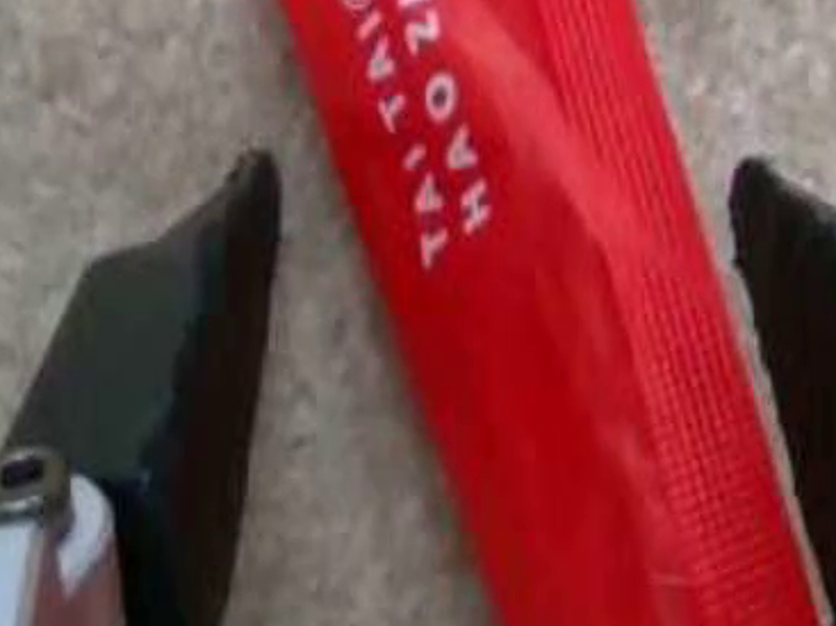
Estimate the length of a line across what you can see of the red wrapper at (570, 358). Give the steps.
Actual span ≈ 4.1 cm
Endpoints: (418, 407), (729, 308)
Span in the image = √((729 − 418)² + (407 − 308)²) = 326 px
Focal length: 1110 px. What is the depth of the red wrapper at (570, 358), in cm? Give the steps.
Distance from the camera = focal length × actual span ÷ span in the image = 1110 × 4.1 ÷ 326 = 14.0 cm
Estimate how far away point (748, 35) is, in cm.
16.9
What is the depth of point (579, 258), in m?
0.136
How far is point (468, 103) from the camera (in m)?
0.140
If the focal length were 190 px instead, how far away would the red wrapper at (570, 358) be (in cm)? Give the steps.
Distance from the camera = focal length × actual span ÷ span in the image = 190 × 4.1 ÷ 326 = 2.4 cm
